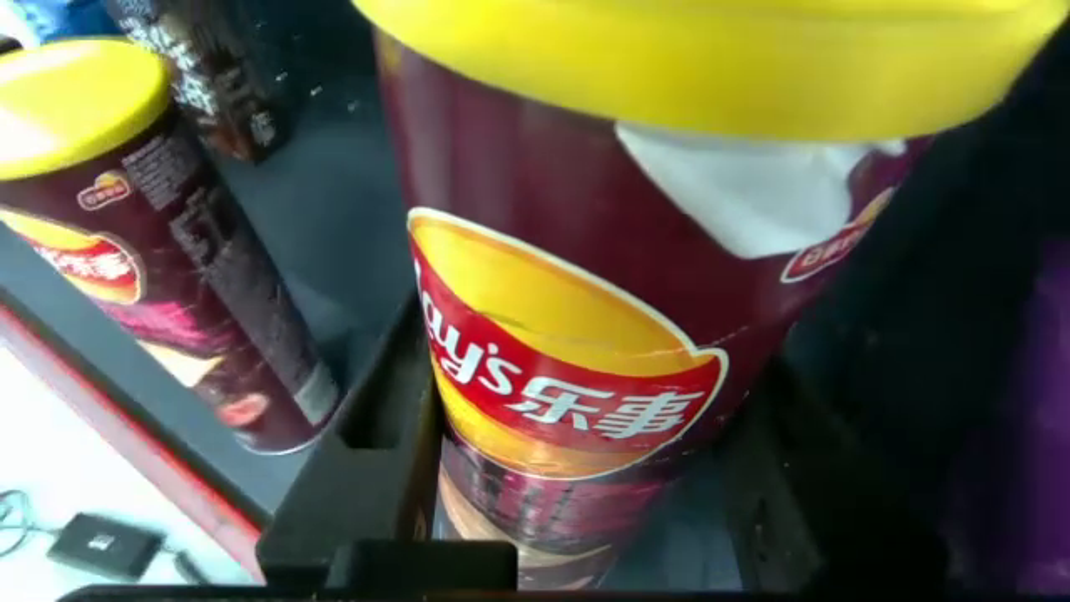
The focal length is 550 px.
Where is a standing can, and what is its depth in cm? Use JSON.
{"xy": [151, 251], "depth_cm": 18.8}
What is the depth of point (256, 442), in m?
0.307
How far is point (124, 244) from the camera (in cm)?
18.1
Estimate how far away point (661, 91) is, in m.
0.042
